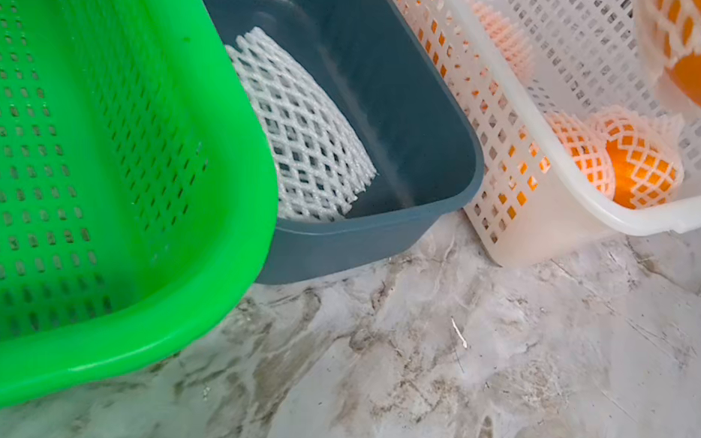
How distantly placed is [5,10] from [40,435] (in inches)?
8.36

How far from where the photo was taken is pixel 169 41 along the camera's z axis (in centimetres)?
19.7

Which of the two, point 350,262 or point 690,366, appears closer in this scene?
point 350,262

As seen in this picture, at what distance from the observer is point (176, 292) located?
14.0 cm

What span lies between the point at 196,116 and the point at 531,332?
22.8 centimetres

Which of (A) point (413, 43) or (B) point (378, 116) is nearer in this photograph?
(A) point (413, 43)

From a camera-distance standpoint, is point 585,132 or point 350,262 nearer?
point 350,262

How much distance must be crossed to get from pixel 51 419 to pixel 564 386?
0.260 metres

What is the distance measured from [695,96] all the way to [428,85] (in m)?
0.147

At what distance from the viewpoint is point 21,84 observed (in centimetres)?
27.1

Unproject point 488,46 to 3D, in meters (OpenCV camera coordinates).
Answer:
(0.071, -0.081, 0.259)

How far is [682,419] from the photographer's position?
1.011 ft

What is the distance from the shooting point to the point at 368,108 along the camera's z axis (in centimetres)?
34.6

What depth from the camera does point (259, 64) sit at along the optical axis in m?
0.243

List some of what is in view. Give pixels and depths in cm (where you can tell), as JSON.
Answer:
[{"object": "dark blue plastic tub", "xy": [388, 34], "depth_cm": 32.4}, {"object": "loose white foam net", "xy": [302, 135]}]

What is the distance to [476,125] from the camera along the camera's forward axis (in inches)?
11.36

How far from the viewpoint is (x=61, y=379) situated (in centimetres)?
12.1

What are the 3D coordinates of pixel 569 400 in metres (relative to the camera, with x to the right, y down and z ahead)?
(0.132, 0.102, 0.284)
